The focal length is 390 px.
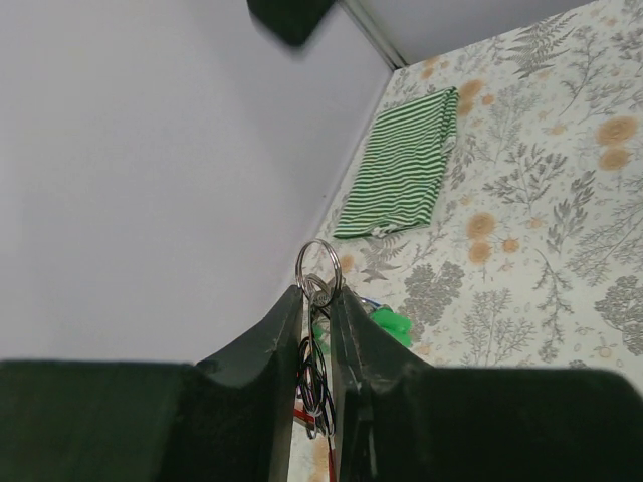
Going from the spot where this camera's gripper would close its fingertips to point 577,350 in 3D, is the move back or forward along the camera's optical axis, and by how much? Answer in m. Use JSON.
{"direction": "forward", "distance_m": 0.221}

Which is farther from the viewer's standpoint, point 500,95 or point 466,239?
point 500,95

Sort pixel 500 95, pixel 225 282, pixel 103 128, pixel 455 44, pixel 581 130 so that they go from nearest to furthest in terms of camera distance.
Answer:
pixel 581 130
pixel 103 128
pixel 500 95
pixel 225 282
pixel 455 44

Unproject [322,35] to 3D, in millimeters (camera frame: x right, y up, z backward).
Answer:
(-4, 423, -779)

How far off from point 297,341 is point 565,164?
0.487m

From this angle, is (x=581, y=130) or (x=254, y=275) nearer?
(x=581, y=130)

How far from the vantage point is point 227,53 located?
2.172 feet

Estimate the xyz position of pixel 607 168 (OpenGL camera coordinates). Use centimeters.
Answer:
(31.8, 8.8, -43.3)

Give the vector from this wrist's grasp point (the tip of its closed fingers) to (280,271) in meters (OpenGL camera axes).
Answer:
(-0.081, -0.031, -0.619)

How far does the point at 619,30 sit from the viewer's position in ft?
1.668

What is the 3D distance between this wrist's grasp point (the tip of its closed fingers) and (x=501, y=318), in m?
0.356

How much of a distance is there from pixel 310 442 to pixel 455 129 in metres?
0.526

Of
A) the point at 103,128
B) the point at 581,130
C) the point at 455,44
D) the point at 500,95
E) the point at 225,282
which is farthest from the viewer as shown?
the point at 455,44

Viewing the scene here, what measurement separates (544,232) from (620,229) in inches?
2.87

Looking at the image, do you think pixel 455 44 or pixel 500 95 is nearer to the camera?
pixel 500 95

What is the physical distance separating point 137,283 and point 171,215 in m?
0.119

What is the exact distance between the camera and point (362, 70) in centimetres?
85.2

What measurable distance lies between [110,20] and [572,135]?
64.6cm

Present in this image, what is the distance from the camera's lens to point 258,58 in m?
0.699

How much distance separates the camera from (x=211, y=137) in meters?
0.659

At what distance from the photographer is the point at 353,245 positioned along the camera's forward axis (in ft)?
2.225

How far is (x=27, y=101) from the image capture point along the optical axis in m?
0.502

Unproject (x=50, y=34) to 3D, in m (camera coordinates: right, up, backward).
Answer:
(-0.362, 0.280, -0.512)

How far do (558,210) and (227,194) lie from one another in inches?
19.79

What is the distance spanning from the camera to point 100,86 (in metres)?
0.552

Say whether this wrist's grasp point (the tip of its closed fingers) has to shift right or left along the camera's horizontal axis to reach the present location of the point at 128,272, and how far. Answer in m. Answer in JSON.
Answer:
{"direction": "left", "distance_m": 0.297}

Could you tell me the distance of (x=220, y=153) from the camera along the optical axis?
26.38 inches
